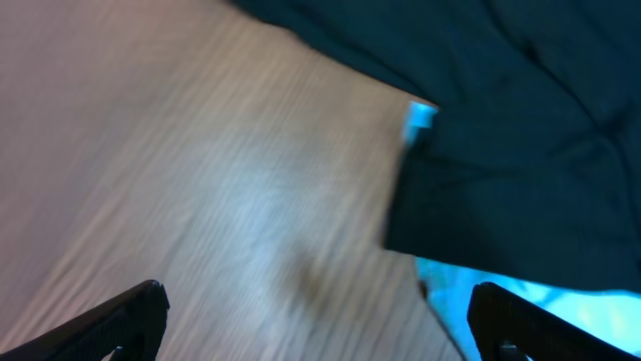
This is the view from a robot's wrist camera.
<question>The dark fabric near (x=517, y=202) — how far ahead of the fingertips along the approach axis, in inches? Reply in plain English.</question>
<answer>Moving straight along its axis, the tool tip reaches the level of the dark fabric near (x=517, y=202) after 5 in.</answer>
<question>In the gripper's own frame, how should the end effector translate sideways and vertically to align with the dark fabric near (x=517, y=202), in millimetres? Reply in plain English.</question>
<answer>To line the gripper up with the dark fabric near (x=517, y=202) in its own frame, it should move 141 mm right and 39 mm down.</answer>
